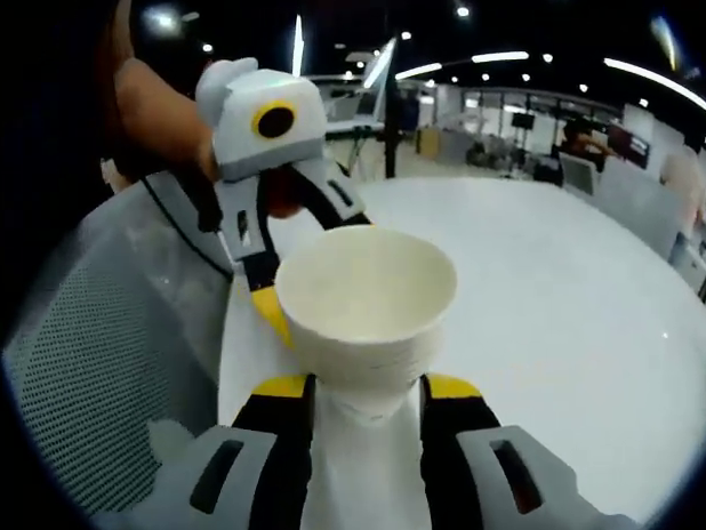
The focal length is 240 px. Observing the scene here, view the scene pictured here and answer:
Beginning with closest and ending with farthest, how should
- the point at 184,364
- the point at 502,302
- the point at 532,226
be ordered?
the point at 184,364 → the point at 502,302 → the point at 532,226

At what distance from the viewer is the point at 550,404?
0.120 meters

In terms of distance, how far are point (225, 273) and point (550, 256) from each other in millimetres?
490

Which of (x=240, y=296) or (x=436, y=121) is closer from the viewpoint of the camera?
(x=240, y=296)

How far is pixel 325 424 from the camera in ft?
0.449

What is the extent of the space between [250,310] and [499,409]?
0.796ft

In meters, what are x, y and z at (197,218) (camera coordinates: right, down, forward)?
(-0.205, -0.061, 0.266)

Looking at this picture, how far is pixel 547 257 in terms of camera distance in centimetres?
29.7

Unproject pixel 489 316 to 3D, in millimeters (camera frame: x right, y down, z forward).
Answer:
(135, 52, 210)

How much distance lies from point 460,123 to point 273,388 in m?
6.118

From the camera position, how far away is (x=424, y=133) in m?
4.728

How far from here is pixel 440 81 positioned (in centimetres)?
424.0

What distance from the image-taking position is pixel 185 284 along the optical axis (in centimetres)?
21.6

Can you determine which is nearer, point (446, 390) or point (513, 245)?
point (446, 390)

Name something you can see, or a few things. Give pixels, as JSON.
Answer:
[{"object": "mesh chair", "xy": [95, 356]}]

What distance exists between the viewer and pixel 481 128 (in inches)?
172.22

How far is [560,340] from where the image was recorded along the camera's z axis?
0.170 meters

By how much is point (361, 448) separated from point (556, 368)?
0.183 metres
